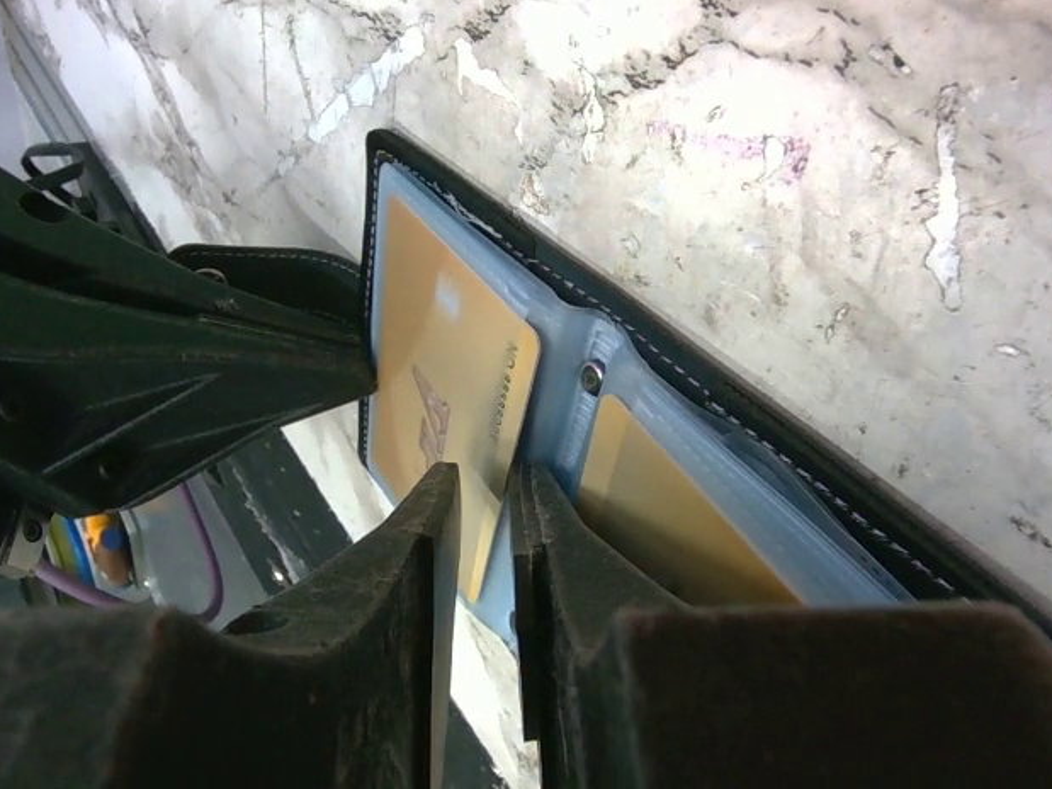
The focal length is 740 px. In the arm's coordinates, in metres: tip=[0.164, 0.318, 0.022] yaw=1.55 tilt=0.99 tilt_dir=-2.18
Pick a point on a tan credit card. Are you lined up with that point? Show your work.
Tan credit card: at (459, 351)
Going straight down, the gripper lands at: (497, 473)
Offset right in the picture ≈ -0.011 m
Offset up in the picture ≈ 0.024 m
Picture right, in the arm's axes = (cos(yaw), sin(yaw)) = (cos(1.55), sin(1.55)) = (0.021, 1.000)
Picture up, in the arm's axes = (-sin(yaw), cos(yaw)) = (-1.000, 0.021)
Move = offset right × picture right + offset up × picture up = -0.011 × (0.021, 1.000) + 0.024 × (-1.000, 0.021) = (-0.024, -0.010) m
Goal = tip + move = (0.164, 0.318) + (-0.024, -0.010) = (0.140, 0.308) m
Length of the move = √((-0.024)² + (-0.010)²) = 0.026 m
Lined up (within 0.02 m)? 0.026 ≥ 0.02, so no
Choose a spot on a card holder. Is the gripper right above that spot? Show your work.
Card holder: at (859, 550)
Going straight down, the gripper lands at: (497, 473)
Offset right in the picture ≈ 0.073 m
Offset up in the picture ≈ 0.021 m (measured parallel to the ground, though from here the point appears below the landing spot)
Picture right, in the arm's axes = (cos(yaw), sin(yaw)) = (cos(1.55), sin(1.55)) = (0.021, 1.000)
Picture up, in the arm's axes = (-sin(yaw), cos(yaw)) = (-1.000, 0.021)
Move = offset right × picture right + offset up × picture up = 0.073 × (0.021, 1.000) + 0.021 × (-1.000, 0.021) = (-0.019, 0.073) m
Goal = tip + move = (0.164, 0.318) + (-0.019, 0.073) = (0.145, 0.391) m
Length of the move = √((-0.019)² + 0.073²) = 0.075 m
Lined up (within 0.02 m)? 0.075 ≥ 0.02, so no
